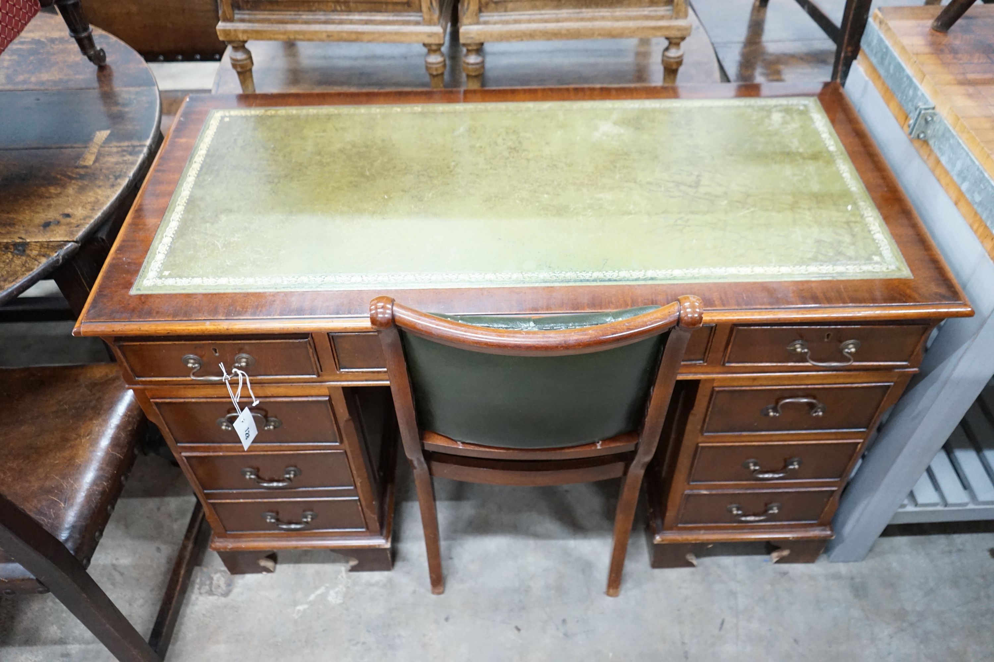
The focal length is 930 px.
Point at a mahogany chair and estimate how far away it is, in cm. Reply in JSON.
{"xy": [534, 400], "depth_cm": 125.1}
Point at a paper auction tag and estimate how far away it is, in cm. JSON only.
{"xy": [244, 414], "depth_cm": 137.1}
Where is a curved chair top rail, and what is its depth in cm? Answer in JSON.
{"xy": [537, 337], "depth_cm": 109.5}
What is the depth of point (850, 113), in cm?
155.1
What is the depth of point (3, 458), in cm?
144.3
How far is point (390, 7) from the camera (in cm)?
169.5
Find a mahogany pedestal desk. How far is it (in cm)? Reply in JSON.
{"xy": [521, 243], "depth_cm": 135.0}
